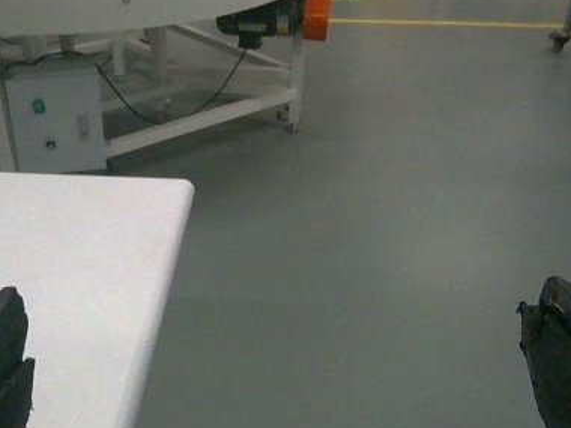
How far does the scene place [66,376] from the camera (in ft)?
1.366

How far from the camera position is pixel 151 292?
1.609 ft

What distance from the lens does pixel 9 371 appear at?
0.090 meters

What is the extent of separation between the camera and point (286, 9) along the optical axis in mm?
1983

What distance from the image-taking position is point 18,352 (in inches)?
3.71

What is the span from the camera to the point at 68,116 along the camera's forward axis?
1.640 metres

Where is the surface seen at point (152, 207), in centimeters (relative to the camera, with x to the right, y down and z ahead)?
(-13.0, -0.6, 58.5)

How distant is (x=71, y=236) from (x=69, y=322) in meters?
0.111

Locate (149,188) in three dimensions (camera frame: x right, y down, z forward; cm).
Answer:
(-14.0, -2.6, 61.3)

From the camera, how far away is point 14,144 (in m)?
1.623

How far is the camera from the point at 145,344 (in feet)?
1.459

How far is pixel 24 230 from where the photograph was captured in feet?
1.809

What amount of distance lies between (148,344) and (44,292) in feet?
0.356

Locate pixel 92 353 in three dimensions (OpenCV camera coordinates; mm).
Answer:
(-139, 101, 433)

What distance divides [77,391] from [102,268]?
129 mm

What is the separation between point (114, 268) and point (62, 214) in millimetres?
105
